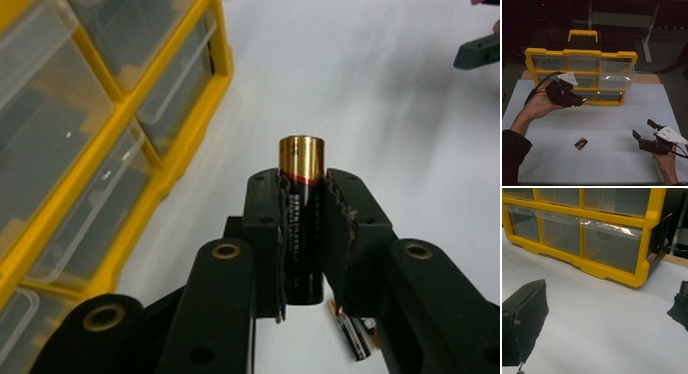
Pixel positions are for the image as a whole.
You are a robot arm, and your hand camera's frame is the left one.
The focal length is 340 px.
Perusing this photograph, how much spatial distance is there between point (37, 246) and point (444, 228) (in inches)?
12.58

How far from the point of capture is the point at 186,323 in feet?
0.17

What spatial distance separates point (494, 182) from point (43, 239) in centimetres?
38.3

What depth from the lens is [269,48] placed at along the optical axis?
40.1 centimetres

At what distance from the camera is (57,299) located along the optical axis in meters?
0.24

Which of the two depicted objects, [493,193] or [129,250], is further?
[493,193]

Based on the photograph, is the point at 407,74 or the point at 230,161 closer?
the point at 230,161

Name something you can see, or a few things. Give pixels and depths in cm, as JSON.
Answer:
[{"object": "black-and-copper cylindrical battery", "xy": [302, 217], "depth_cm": 9.0}]

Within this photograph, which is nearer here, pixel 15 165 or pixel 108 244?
pixel 15 165

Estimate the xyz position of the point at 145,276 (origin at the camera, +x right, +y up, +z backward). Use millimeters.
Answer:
(-89, -78, -298)

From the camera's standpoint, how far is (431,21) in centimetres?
41.3

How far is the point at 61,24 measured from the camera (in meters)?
0.16

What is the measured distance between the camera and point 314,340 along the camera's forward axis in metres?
0.27

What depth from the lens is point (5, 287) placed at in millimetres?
185

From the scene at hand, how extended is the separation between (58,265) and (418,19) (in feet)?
1.53

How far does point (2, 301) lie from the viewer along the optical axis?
186mm

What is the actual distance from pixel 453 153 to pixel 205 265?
1.154 ft

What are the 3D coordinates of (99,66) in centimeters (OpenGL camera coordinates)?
(-8.5, 6.9, -19.6)
